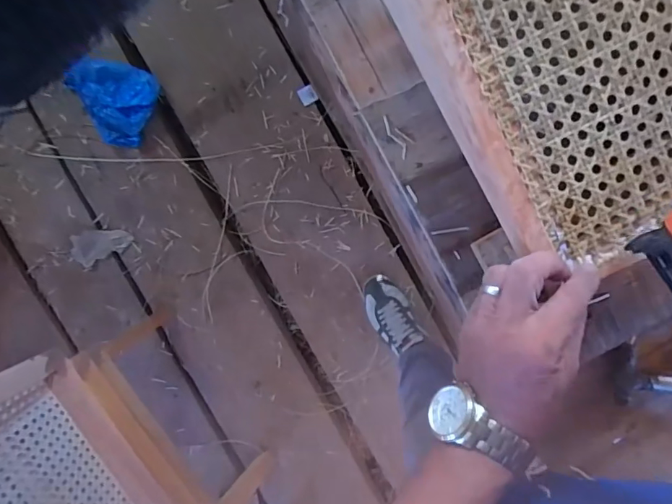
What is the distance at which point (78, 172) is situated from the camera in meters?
1.248

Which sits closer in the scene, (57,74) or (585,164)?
(585,164)

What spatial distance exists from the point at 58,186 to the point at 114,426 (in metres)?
0.743

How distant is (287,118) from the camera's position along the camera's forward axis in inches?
46.65

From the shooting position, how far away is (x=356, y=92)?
0.451 meters

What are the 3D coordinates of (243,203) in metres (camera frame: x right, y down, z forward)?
(-0.237, -0.124, 1.215)

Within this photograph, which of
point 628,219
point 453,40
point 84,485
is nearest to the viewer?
point 453,40

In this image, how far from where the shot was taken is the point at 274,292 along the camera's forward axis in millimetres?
1307

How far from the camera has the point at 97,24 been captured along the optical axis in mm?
1153

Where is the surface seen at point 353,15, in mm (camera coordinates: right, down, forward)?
(16, -220, 443)

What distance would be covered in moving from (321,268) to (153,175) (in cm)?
49.2

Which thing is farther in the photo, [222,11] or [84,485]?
[222,11]

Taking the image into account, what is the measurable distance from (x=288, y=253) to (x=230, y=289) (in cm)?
17.6

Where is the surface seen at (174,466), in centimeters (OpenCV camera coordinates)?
(-28.5, 37.8, 84.0)

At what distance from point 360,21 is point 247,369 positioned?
0.973 metres

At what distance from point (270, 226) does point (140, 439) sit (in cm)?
58.4

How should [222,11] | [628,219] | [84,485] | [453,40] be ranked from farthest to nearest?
[222,11] → [84,485] → [628,219] → [453,40]

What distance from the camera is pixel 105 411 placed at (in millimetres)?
772

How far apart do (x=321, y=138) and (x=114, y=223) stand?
0.591m

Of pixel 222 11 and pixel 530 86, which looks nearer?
pixel 530 86

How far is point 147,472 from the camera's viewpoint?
0.793m

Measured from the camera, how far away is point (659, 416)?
497 millimetres

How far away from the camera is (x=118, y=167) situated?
1.239 m
